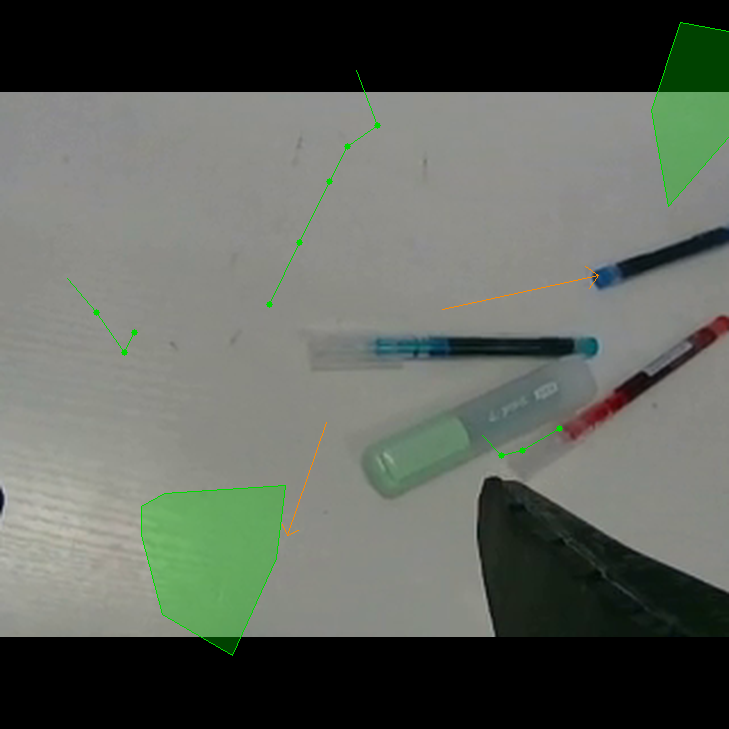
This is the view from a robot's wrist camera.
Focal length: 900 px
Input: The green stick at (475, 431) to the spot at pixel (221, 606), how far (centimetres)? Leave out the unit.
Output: 13.5
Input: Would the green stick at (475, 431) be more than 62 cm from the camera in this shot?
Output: no
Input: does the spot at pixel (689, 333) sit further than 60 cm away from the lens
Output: no
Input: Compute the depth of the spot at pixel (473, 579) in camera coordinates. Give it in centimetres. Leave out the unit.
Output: 39.7
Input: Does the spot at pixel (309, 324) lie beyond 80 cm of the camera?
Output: no
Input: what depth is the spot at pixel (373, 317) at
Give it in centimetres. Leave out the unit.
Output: 41.9
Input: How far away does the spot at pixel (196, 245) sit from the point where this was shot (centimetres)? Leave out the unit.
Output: 40.6
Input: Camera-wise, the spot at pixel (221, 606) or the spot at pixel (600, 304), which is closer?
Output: spot at pixel (221, 606)
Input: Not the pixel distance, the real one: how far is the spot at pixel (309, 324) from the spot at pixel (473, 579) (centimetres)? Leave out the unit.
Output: 13.5
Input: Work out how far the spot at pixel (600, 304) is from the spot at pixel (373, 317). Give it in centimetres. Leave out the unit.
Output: 11.7
